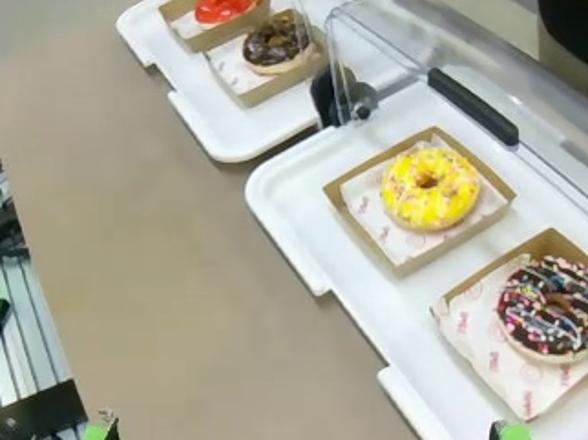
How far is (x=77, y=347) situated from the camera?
2.104ft

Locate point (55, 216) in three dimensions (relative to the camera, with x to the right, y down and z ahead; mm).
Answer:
(-291, -7, 776)

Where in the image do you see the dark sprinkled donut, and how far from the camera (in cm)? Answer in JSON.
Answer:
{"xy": [552, 307], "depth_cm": 50.8}

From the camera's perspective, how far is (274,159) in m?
0.709

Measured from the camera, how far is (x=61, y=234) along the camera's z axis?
0.752 meters

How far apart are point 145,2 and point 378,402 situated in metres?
0.768

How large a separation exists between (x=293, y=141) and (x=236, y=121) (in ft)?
0.261

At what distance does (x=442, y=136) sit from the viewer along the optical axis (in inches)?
26.50

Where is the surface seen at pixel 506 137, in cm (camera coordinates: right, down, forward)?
(14.3, -5.6, 42.8)

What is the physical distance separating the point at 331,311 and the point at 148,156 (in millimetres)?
334

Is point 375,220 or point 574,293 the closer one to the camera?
point 574,293

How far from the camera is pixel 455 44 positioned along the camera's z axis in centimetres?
51.5

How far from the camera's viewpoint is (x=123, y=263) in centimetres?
69.8

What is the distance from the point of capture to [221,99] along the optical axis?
823 mm

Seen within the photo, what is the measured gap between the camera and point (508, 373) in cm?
51.2

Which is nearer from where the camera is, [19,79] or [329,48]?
[329,48]

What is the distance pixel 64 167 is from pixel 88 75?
199mm

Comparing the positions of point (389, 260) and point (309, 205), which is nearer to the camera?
point (389, 260)
